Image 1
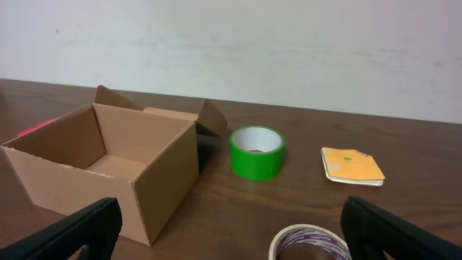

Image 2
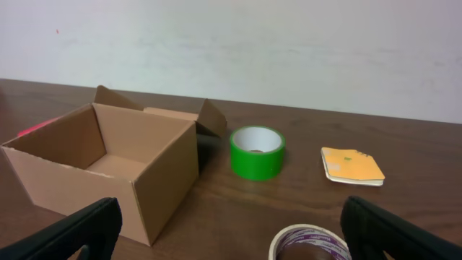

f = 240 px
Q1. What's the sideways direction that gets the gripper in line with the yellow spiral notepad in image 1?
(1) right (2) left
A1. 1

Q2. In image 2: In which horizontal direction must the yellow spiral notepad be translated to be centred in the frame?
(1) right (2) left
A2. 2

